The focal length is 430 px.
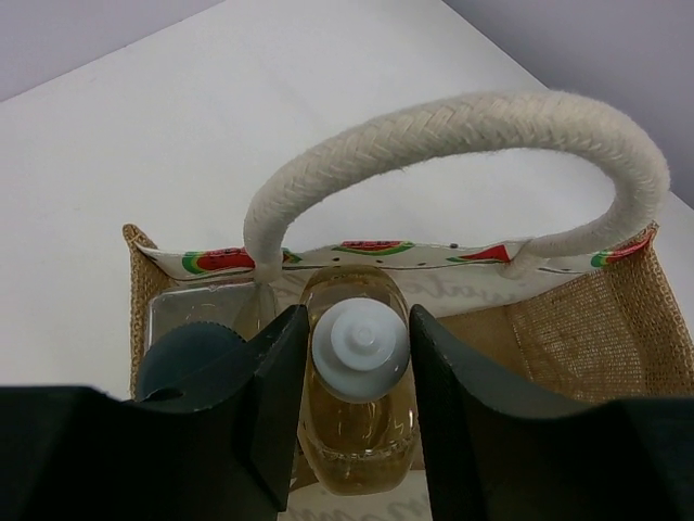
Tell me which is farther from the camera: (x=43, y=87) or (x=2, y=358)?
(x=43, y=87)

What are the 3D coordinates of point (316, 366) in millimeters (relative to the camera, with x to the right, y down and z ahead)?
(-11, 31, 127)

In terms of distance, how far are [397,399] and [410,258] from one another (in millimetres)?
59

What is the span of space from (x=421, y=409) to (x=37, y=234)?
0.346 m

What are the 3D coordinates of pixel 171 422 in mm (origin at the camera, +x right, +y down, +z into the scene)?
(-20, 18, 47)

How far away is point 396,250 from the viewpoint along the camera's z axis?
6.70 inches

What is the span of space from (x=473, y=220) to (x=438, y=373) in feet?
0.902

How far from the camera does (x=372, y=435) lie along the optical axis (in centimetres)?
15.0

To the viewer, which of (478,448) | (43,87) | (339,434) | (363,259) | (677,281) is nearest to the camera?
(478,448)

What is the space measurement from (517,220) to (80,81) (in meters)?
0.416

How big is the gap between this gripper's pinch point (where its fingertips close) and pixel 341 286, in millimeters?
29

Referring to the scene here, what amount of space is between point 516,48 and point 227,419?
49.6cm

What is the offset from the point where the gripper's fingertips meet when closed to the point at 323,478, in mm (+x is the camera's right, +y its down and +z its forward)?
(-12, 60, 4)

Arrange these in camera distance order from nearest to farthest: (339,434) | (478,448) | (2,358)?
(478,448) < (339,434) < (2,358)

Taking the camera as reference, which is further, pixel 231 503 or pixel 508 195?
pixel 508 195

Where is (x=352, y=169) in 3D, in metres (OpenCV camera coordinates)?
(0.000, -0.015, 0.070)

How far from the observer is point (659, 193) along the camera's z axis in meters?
0.090

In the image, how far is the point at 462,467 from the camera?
0.072 m

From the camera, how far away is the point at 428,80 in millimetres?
408

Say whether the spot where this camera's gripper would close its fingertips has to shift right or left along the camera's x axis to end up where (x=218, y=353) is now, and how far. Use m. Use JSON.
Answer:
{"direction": "left", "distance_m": 0.041}

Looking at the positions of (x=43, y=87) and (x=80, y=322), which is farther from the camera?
(x=43, y=87)

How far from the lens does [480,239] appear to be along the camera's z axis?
34.4 centimetres

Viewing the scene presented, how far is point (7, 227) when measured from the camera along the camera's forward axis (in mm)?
331

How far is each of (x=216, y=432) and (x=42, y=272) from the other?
33.6 cm

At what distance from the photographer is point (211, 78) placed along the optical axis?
0.398 metres

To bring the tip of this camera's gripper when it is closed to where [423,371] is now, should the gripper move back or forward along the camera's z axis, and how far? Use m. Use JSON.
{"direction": "back", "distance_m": 0.033}

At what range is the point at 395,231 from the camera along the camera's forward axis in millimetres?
343
